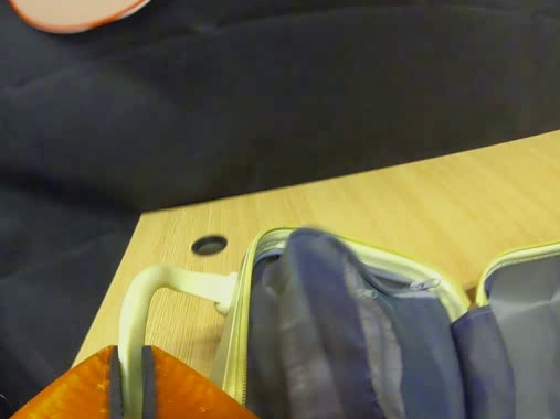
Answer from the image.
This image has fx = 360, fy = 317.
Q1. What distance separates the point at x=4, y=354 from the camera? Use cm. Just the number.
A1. 53.5

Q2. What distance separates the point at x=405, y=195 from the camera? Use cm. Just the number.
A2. 61.2

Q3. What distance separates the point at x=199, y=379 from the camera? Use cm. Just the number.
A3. 10.9

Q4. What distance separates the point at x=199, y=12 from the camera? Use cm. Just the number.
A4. 43.6

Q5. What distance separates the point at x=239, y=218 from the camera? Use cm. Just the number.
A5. 61.6

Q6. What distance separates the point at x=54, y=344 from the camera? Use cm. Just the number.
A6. 60.1

